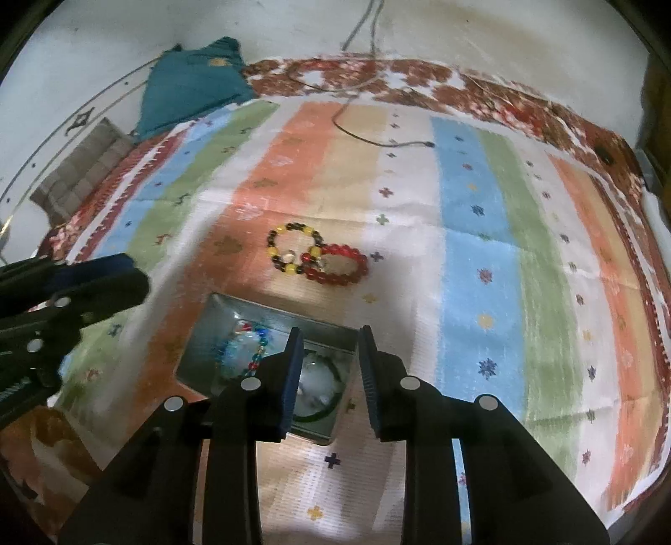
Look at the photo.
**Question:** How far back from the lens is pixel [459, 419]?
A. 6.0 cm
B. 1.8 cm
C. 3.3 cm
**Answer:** A

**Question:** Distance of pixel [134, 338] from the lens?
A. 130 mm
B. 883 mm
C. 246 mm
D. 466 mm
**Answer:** C

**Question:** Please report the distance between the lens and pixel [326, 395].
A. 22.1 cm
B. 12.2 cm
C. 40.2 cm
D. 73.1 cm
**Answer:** A

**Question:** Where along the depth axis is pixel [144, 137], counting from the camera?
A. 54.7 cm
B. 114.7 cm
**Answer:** A

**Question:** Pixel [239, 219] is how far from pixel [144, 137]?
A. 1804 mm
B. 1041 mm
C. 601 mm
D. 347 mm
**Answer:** C

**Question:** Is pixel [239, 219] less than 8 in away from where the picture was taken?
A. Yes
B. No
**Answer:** B

